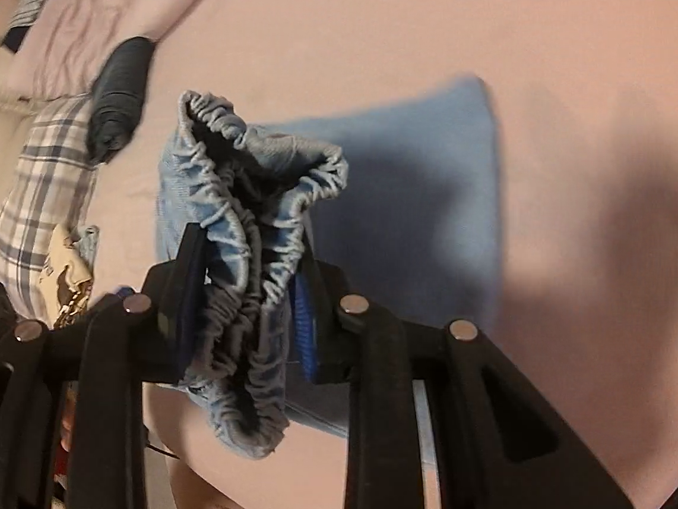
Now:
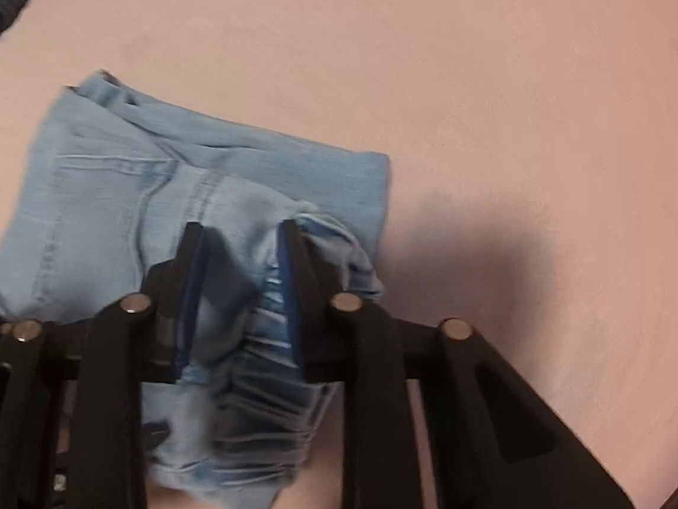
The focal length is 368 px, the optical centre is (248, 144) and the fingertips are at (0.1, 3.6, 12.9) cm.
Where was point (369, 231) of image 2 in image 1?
[485, 159]
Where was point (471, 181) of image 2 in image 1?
[558, 70]
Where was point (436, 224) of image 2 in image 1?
[548, 119]
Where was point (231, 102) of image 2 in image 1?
[348, 97]
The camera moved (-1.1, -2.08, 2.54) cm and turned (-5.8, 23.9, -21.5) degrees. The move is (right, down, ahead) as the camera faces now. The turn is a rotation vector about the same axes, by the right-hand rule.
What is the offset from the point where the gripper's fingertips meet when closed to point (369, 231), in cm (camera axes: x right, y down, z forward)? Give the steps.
In image 1: (485, 159)
Lens distortion: too large to triangulate
Depth ≈ 14.4 cm
Right of the camera ≈ 5.0 cm
Down from the camera ≈ 3.6 cm
Offset = (right, down, depth) - fingertips = (5.0, 3.6, 14.4) - (0.1, 3.6, 12.9) = (4.9, 0.0, 1.5) cm
If I closed now, would that point be between the fingertips? maybe
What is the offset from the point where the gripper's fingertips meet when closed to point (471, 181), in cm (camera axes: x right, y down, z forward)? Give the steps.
In image 1: (558, 70)
Lens distortion: too large to triangulate
Depth ≈ 14.1 cm
Right of the camera ≈ 9.9 cm
Down from the camera ≈ 1.6 cm
Offset = (right, down, depth) - fingertips = (9.9, 1.6, 14.1) - (0.1, 3.6, 12.9) = (9.8, -2.0, 1.2) cm
If I closed now, would that point be between the fingertips? no
